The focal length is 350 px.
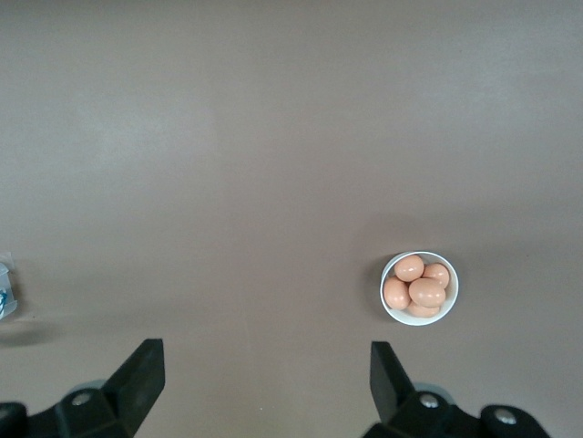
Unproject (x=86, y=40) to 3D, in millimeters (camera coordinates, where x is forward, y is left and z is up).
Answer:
(522, 309, 269)

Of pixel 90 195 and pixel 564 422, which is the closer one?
pixel 90 195

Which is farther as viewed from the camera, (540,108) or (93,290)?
(93,290)

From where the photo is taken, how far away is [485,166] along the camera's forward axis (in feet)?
1.776

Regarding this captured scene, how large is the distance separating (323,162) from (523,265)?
365 millimetres

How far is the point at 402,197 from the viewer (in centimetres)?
55.3

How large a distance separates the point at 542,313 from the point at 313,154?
46.2 cm

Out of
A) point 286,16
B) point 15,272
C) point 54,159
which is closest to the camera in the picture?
point 286,16

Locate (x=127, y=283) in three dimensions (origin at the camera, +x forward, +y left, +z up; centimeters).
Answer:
(59.0, 28.0, -10.6)

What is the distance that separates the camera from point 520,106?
0.524 meters

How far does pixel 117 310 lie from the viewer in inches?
23.58

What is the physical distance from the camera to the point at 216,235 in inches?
22.49

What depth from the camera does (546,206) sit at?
550mm

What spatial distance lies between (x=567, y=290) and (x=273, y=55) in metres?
0.602

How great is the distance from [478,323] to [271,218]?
0.388 metres

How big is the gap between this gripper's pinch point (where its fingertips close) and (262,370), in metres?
0.494

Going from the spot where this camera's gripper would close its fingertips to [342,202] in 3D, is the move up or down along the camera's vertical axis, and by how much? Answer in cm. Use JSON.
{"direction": "up", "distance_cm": 8.9}

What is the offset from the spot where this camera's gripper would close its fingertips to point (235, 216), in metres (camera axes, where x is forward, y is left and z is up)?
(0.401, 0.082, 0.066)

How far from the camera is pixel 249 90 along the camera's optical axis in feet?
1.737

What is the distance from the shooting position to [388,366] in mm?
124

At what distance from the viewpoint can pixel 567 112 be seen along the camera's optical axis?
0.525 metres

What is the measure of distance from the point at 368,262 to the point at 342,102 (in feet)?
0.831

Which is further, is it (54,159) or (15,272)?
(15,272)

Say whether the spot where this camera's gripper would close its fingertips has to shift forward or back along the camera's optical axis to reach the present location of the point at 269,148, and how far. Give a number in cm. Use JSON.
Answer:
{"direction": "forward", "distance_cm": 38.0}

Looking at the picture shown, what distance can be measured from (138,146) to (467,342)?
0.628 m

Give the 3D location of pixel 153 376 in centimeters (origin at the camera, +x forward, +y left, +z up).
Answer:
(13.9, 5.6, -6.2)

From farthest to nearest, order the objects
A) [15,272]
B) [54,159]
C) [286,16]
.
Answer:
[15,272]
[54,159]
[286,16]
